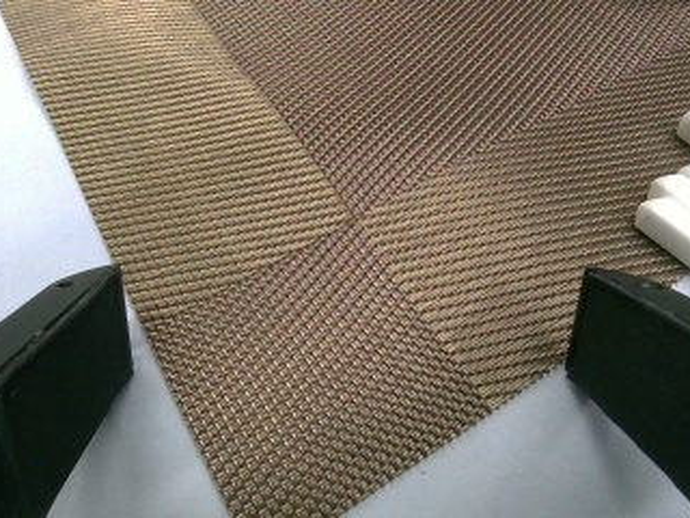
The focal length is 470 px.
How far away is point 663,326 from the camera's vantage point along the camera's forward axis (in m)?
0.07

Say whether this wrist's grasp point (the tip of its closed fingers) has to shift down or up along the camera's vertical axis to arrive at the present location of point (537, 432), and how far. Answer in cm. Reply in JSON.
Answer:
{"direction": "down", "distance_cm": 2.6}

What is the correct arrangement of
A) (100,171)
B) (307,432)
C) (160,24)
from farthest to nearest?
(160,24) > (100,171) > (307,432)

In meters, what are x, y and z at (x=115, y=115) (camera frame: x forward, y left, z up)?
(0.119, 0.061, 0.038)

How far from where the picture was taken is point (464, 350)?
0.324 ft

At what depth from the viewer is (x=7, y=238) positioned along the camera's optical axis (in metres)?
0.10

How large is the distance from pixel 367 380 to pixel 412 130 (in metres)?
0.07

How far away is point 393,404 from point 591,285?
41mm

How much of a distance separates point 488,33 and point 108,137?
113 mm

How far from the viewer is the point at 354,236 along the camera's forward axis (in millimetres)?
108

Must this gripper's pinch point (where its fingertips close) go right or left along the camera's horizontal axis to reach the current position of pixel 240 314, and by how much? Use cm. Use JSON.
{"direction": "left", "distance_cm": 2.2}

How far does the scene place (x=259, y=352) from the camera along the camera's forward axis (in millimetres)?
95

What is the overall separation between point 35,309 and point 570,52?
15.1 cm

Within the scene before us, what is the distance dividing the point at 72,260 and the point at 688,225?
0.445ft

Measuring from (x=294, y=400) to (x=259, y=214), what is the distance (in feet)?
0.14

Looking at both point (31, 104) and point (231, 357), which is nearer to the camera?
point (231, 357)

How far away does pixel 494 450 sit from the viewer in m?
0.09

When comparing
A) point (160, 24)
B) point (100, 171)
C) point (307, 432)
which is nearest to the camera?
point (307, 432)

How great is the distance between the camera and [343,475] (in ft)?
0.28

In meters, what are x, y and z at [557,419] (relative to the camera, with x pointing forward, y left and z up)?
(0.094, -0.041, -0.031)

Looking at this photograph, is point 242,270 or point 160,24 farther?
point 160,24

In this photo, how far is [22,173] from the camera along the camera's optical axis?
0.11 meters

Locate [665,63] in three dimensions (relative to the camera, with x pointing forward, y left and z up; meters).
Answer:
(0.142, -0.092, 0.056)

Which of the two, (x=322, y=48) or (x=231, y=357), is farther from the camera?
(x=322, y=48)

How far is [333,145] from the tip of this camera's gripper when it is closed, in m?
0.04

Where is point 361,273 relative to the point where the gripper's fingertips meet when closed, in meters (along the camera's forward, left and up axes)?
(-0.010, -0.003, 0.004)

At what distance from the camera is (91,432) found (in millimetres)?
71
